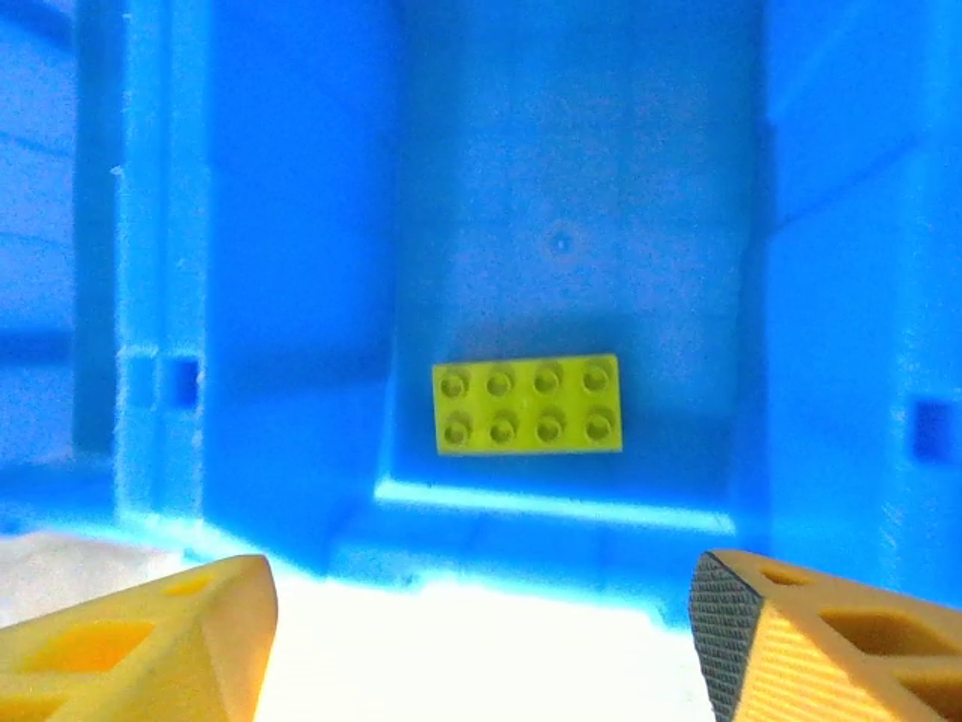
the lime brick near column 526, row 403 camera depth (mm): 206
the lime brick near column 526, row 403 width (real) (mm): 33
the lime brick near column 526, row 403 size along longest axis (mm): 65
